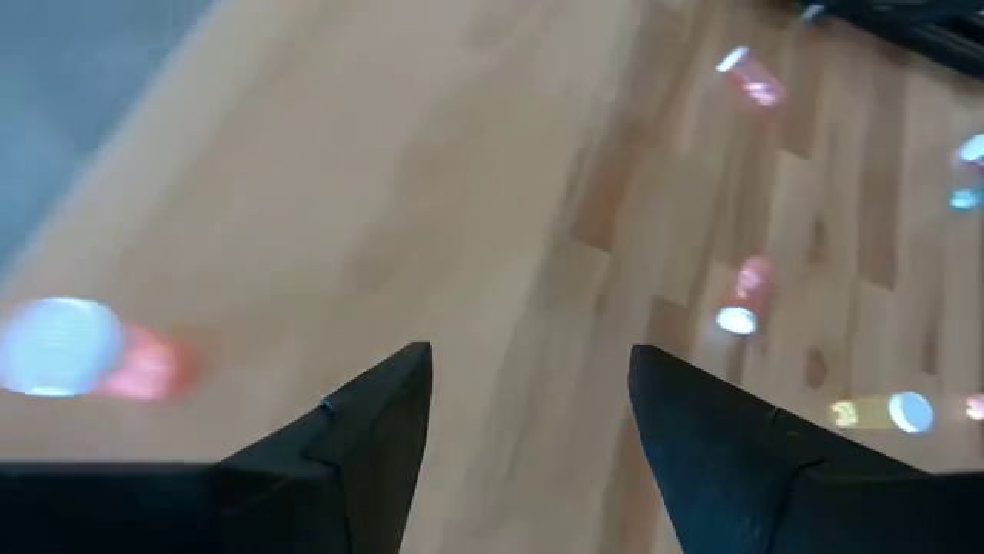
> Guess how far the white cap at 910,408 is from the lens. No need to be exact. Write numbers in words.
Thirty-four centimetres
> the white cap at 910,408 how wide
No need to be exact. Write numbers in words.
Three centimetres
